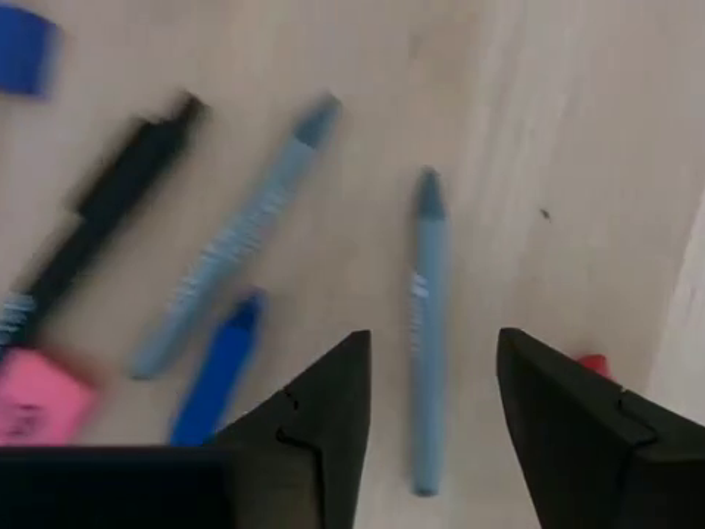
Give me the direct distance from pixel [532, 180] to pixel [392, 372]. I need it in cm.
6.6 cm.
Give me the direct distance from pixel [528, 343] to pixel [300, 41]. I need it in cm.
9.5 cm.
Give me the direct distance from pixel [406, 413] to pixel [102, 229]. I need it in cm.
9.3 cm.
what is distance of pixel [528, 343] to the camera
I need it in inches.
3.7 in.
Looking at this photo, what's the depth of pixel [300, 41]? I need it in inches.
5.0 in.
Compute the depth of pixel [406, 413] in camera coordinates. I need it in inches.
5.2 in.
